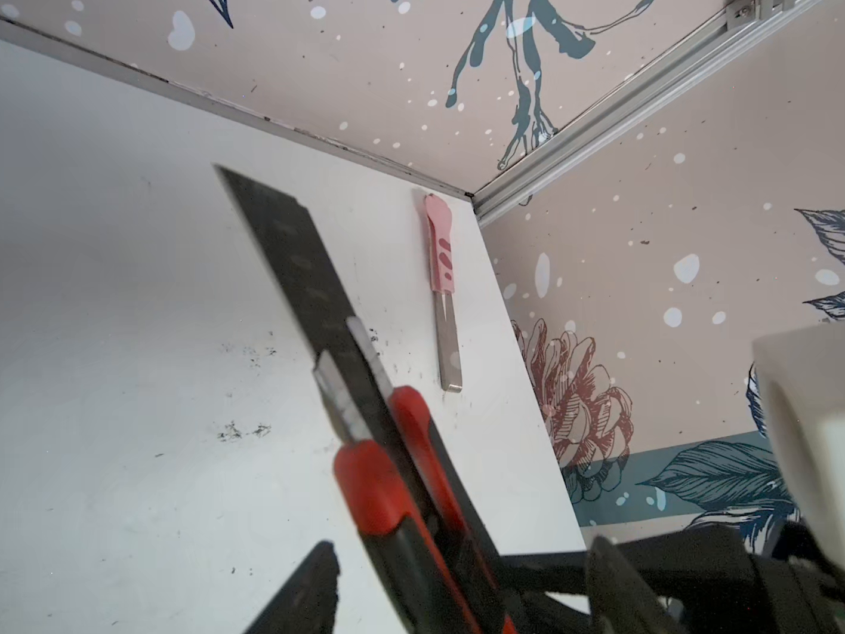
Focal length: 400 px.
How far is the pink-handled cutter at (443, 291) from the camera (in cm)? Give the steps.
Physical size ≈ 23.3 cm
Endpoints: (436, 196), (452, 391)
Size in the image = √((452 - 436)² + (391 - 196)²) = 196 px
Depth = focal length · physical size / size in the image = 400 · 23.3 / 196 = 47.6 cm
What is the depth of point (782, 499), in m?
0.47
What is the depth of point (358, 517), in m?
0.09
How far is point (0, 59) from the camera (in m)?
0.23
